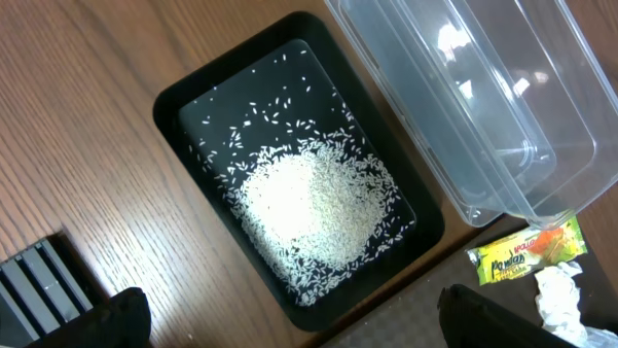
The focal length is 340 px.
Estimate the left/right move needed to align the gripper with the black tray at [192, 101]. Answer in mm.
left by 101 millimeters
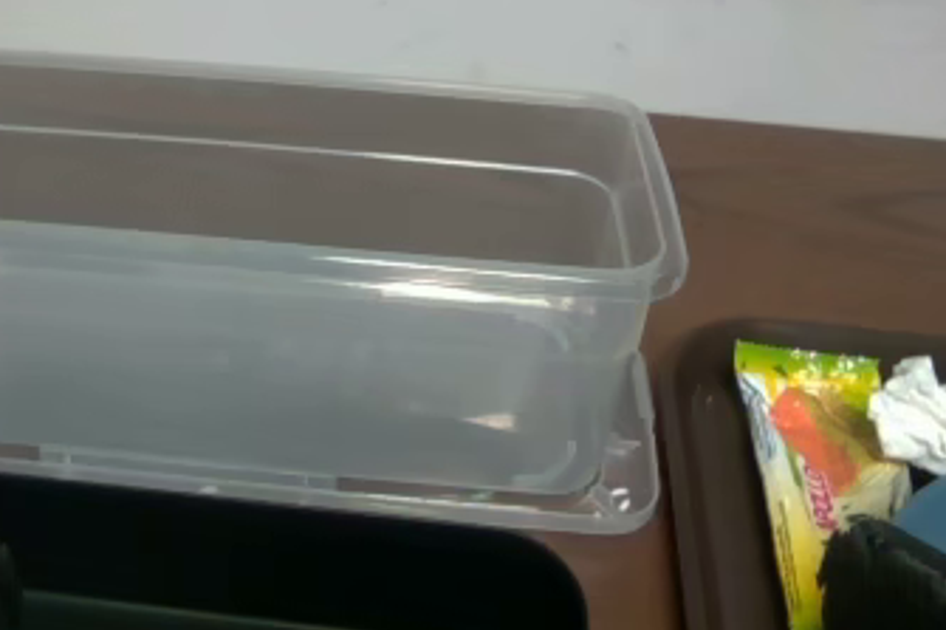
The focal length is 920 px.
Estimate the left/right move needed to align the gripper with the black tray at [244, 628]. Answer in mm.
left by 50 millimeters
